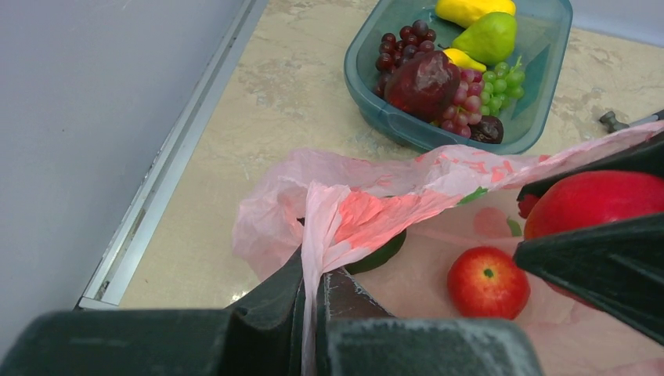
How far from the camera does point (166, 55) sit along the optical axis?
438 mm

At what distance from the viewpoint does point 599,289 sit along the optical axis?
147 mm

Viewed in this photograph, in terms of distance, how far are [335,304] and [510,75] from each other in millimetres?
488

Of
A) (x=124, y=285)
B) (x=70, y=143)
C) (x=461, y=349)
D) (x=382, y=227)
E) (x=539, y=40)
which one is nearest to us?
(x=461, y=349)

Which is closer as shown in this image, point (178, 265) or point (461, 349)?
point (461, 349)

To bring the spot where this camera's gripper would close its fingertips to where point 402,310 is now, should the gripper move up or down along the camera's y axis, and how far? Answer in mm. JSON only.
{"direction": "down", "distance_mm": 105}

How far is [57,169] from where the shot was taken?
0.32 metres

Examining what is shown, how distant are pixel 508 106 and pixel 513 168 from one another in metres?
0.31

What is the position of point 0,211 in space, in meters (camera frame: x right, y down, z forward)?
(-0.282, 0.017, 0.279)

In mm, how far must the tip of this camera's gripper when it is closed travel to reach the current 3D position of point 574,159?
173

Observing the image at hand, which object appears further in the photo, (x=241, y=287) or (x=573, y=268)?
(x=241, y=287)

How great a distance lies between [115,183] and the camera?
0.40m

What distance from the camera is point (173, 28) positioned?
439 millimetres

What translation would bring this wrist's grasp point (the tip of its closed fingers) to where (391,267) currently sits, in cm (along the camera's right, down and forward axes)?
(7.0, 6.2, 23.4)

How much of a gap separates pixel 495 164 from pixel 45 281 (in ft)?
1.39

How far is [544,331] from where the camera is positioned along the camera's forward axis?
0.35m

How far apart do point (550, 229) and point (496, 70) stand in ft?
1.27

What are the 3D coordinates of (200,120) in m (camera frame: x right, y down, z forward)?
(-0.187, -0.097, 0.458)

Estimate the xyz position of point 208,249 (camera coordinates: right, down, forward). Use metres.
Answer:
(-0.145, 0.066, 0.378)

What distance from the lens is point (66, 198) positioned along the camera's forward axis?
0.34 meters

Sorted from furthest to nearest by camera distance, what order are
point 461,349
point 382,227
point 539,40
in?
point 539,40, point 382,227, point 461,349

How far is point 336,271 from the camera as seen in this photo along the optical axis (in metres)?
0.11

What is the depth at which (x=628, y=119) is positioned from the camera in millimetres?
513

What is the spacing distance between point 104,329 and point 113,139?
0.43 m

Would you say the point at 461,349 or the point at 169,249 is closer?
the point at 461,349

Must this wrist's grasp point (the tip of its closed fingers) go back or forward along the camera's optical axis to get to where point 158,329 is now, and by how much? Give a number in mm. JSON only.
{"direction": "back", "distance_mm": 116}

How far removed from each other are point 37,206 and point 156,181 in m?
0.13
